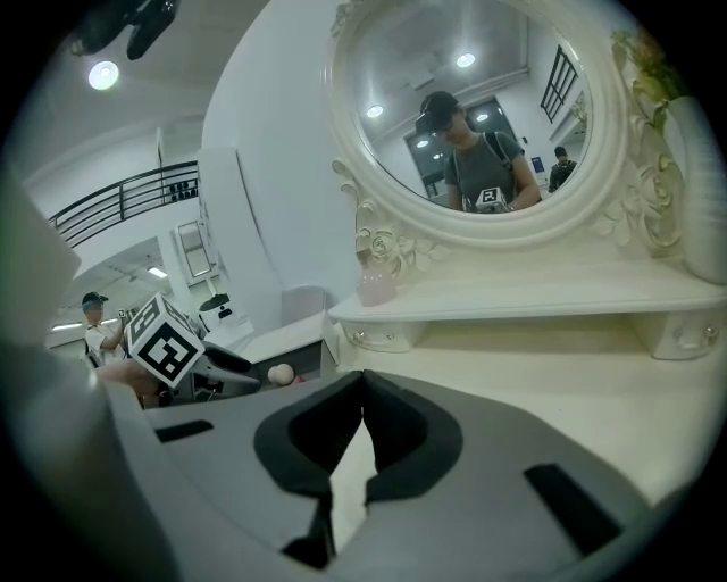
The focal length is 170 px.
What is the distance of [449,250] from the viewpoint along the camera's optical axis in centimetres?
28.1

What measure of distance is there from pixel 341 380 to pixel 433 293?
22.9 centimetres

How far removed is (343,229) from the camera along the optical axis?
473 mm

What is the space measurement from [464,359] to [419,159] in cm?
35.7

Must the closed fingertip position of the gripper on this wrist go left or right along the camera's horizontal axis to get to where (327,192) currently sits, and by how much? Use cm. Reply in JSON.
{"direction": "left", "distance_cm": 9.4}

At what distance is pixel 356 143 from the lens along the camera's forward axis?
0.298 meters

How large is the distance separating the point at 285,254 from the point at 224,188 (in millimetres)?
615

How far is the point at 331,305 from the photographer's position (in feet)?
2.114

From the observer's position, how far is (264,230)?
33.38 inches

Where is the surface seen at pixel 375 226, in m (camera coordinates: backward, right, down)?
(-0.359, 0.029, -0.133)

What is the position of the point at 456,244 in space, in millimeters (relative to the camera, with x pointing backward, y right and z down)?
(-266, 160, -73)

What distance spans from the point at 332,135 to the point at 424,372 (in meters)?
0.508

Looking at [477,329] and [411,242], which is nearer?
[477,329]

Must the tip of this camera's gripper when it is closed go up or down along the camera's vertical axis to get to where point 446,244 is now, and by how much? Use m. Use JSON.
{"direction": "up", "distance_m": 0.129}

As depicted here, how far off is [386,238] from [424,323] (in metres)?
0.184

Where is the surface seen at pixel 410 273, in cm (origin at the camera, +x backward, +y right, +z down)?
(-34.6, 10.0, -3.0)

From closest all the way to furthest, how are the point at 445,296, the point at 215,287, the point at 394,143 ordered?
the point at 445,296 < the point at 394,143 < the point at 215,287

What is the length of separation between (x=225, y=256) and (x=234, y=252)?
54 mm

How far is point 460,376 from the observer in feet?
0.660

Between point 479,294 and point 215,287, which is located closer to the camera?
point 479,294

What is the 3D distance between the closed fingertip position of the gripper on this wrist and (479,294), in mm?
207

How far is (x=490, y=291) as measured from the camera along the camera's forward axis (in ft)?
0.687

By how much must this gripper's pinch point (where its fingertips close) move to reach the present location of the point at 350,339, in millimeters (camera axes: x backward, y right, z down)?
(-265, -19, 61)

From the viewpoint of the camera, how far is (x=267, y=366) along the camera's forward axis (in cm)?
31.1

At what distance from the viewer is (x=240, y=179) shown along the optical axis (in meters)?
0.807

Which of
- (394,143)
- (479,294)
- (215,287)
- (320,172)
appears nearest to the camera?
(479,294)

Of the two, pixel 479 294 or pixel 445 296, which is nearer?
pixel 479 294
